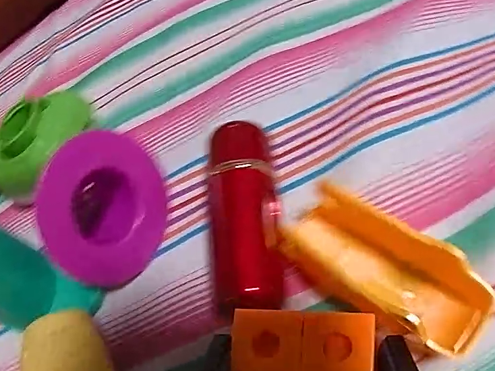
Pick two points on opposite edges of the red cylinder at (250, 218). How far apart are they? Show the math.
Real size ~ 2.4 cm
Endpoints: (208, 223), (279, 216)
Size in pixels = sqrt((279 - 208)**2 + (223 - 216)**2) = 71 px
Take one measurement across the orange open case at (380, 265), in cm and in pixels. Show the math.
Real size ~ 6.9 cm
Endpoints: (298, 218), (484, 325)
Size in pixels = sqrt((484 - 298)**2 + (325 - 218)**2) = 215 px
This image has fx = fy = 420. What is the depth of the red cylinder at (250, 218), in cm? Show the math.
Distance = focal length * real size / size in pixels = 420 * 2.4 / 71 = 14.2 cm
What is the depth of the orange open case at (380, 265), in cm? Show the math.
Distance = focal length * real size / size in pixels = 420 * 6.9 / 215 = 13.5 cm
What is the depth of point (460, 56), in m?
0.170
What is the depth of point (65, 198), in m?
0.127
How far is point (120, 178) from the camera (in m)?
0.147
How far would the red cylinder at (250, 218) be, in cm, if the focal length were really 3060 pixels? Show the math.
Distance = focal length * real size / size in pixels = 3060 * 2.4 / 71 = 103.4 cm
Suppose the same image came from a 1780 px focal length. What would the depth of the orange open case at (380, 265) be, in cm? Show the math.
Distance = focal length * real size / size in pixels = 1780 * 6.9 / 215 = 57.1 cm
